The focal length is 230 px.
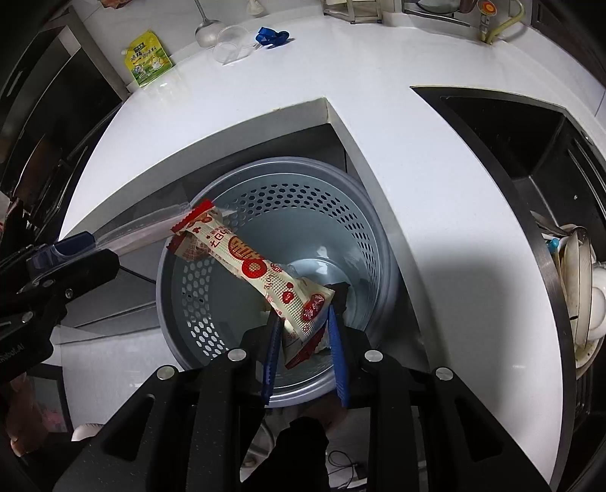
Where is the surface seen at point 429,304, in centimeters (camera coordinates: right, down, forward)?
(6.9, 2.5, 11.3)

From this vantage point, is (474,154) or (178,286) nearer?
(474,154)

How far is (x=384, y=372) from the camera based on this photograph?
0.225ft

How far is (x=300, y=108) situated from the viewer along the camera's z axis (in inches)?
7.97

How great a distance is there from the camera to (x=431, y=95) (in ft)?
0.567

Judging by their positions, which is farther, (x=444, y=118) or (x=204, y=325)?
(x=204, y=325)

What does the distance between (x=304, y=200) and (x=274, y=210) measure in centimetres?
5.5

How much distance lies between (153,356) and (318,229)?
1125mm

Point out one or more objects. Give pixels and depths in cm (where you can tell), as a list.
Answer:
- grey perforated trash bin (212, 314): 31.1 cm
- dark sink (530, 144)

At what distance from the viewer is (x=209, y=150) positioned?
22.1cm

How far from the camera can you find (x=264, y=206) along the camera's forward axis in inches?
12.79

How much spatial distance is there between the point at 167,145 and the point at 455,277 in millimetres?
307

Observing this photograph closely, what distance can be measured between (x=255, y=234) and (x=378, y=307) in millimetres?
249

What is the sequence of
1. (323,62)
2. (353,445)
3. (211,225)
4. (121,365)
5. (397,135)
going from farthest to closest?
(121,365)
(353,445)
(323,62)
(397,135)
(211,225)

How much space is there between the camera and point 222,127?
204mm

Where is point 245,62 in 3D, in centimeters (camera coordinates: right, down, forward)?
(-10.1, -33.5, 28.3)

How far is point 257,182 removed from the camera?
0.281 meters

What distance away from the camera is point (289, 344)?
10.6cm
